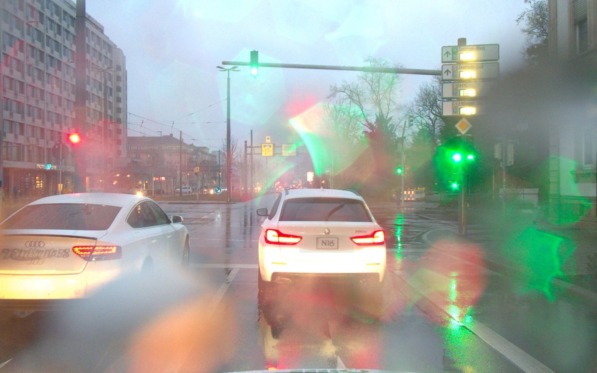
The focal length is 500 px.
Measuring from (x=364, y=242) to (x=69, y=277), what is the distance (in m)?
3.46

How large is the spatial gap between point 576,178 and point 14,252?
17240mm

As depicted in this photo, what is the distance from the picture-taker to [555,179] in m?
15.7

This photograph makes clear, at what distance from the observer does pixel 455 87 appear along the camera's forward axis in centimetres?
1633

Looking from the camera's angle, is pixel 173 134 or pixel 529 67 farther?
pixel 173 134

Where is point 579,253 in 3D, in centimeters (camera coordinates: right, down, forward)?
(586, 141, 1066)

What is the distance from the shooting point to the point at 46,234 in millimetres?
5079

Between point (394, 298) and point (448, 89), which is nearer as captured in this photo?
point (394, 298)

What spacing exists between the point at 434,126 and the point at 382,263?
11003 millimetres

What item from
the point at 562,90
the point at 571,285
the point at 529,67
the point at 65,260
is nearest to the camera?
the point at 65,260

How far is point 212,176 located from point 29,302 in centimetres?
4446

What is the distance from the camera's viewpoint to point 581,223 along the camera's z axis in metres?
16.7

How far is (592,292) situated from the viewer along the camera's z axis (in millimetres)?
7123

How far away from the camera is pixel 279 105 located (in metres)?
68.8

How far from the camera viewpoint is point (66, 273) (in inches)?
198

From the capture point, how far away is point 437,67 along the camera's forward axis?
1635 centimetres

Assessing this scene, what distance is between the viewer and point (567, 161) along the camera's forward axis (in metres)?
17.7

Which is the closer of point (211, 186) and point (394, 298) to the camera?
point (394, 298)

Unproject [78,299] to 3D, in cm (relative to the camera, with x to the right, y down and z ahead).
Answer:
(-223, 110, 498)

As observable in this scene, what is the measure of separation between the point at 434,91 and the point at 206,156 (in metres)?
30.8

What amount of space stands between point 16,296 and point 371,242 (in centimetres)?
402

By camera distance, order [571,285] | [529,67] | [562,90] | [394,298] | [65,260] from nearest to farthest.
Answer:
[65,260] < [394,298] < [571,285] < [529,67] < [562,90]

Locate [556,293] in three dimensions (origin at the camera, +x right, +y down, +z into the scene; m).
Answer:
(3.82, 1.58, 7.58)
